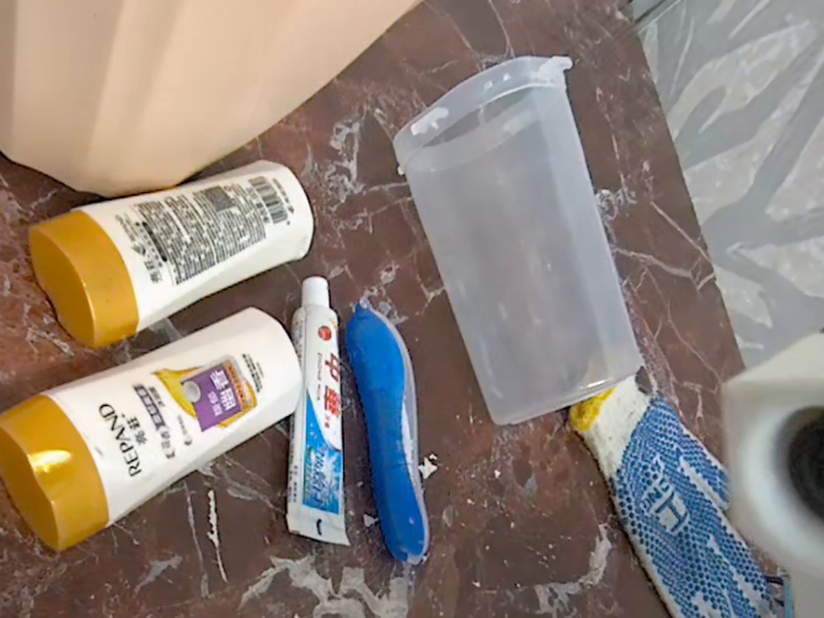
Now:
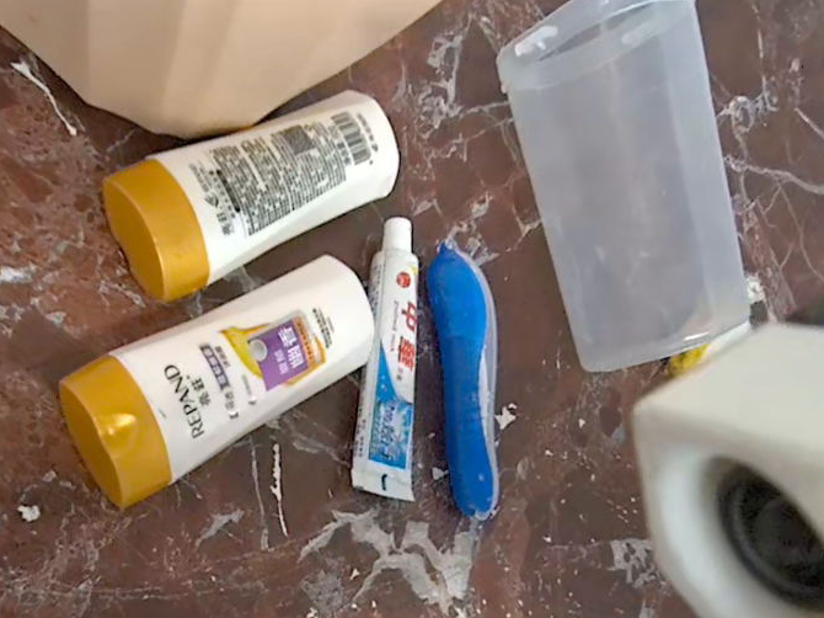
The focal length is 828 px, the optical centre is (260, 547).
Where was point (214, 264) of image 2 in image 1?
[142, 311]
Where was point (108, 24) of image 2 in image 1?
[35, 72]
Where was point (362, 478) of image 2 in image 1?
[297, 523]
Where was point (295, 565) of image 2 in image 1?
[237, 611]
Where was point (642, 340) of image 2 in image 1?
[545, 394]
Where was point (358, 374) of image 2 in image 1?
[287, 422]
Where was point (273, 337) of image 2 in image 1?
[206, 380]
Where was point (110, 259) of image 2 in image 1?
[36, 308]
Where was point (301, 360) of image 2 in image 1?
[234, 402]
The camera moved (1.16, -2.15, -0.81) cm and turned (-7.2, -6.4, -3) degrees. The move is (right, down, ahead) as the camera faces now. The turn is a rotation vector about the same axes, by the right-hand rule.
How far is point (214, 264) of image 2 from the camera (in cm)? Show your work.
Match in image 1: (142, 311)
Lens distortion: small, but non-square pixels can throw off triangulation
Estimated depth ≈ 28.0 cm
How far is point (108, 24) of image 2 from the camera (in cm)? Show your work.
Match in image 1: (35, 72)
Lens distortion: small, but non-square pixels can throw off triangulation
Estimated depth ≈ 23.8 cm
